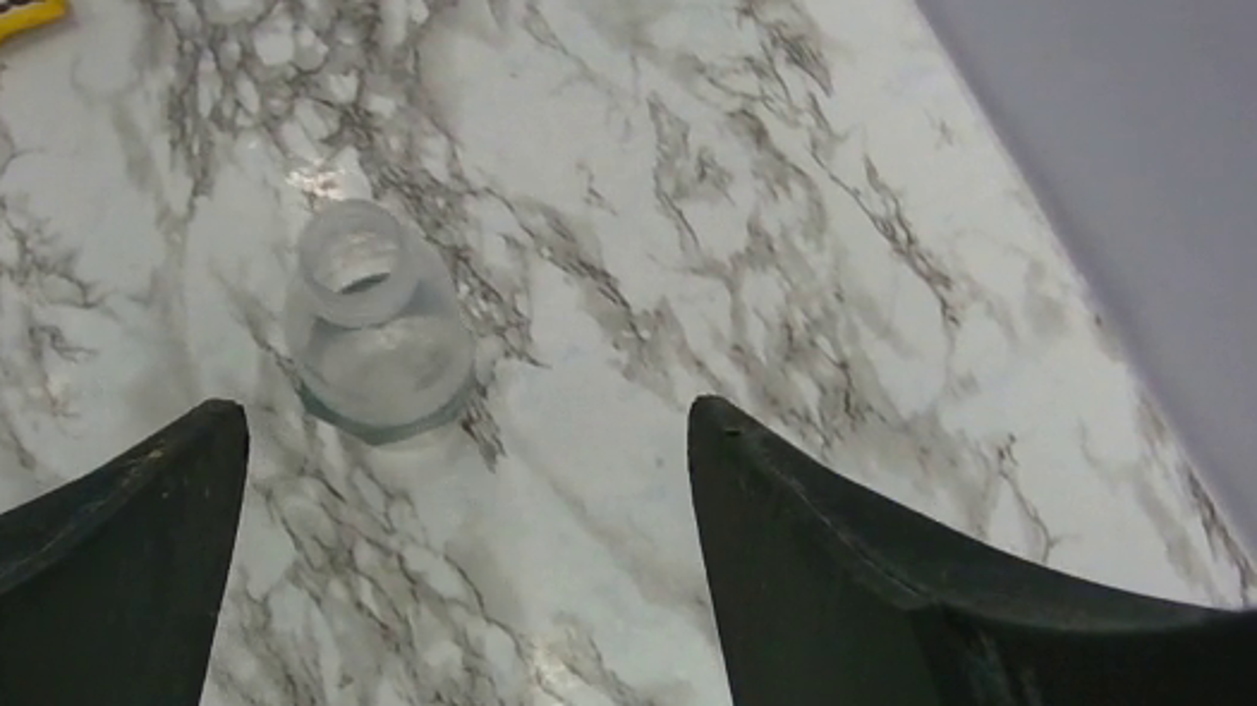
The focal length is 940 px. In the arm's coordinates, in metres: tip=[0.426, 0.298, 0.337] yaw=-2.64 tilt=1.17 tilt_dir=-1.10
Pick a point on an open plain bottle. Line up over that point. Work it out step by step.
Open plain bottle: pixel (372, 329)
Spot straight below the gripper: (441, 535)
Offset right in the picture ≈ -0.022 m
Offset up in the picture ≈ 0.046 m
Picture right, in the arm's axes = (cos(yaw), sin(yaw)) = (cos(-2.64), sin(-2.64)) = (-0.877, -0.481)
Picture up, in the arm's axes = (-sin(yaw), cos(yaw)) = (0.481, -0.877)
Move = offset right × picture right + offset up × picture up = -0.022 × (-0.877, -0.481) + 0.046 × (0.481, -0.877) = (0.041, -0.030) m
New position = tip + move = (0.426, 0.298) + (0.041, -0.030) = (0.467, 0.268) m
Distance to move = √(0.041² + (-0.030)²) = 0.051 m
Lined up already (within 0.02 m)? 0.051 ≥ 0.02, so no
